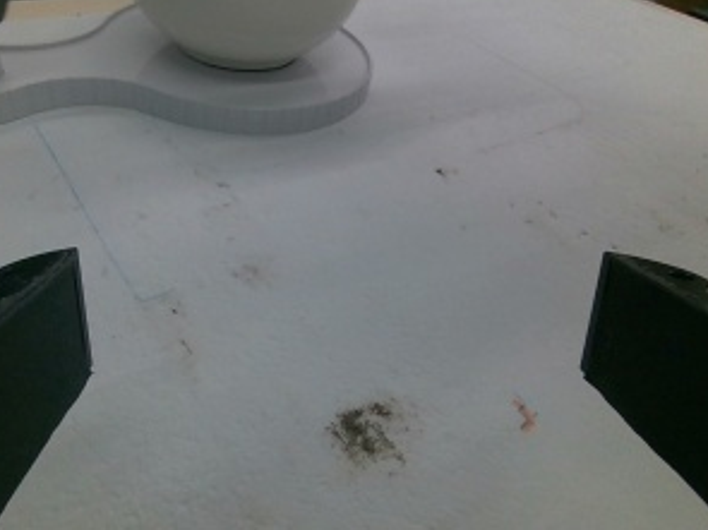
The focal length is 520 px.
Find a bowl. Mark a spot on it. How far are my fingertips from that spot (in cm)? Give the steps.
Where the fingertips would meet: pixel (327, 277), depth ≈ 11.4 cm
Bowl: pixel (243, 15), depth ≈ 25.4 cm
Forward = object depth - fingertip depth = 25.4 - 11.4 = 14.0 cm
Right of the fingertips ≈ -2.9 cm
Down from the fingertips ≈ -11.9 cm
Total distance = √(forward² + right² + down²) = √(14.0² + (-2.9)² + (-11.9)²) = 18.6 cm
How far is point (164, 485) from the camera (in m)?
0.140
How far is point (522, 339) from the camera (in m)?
0.197
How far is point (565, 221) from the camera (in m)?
0.259
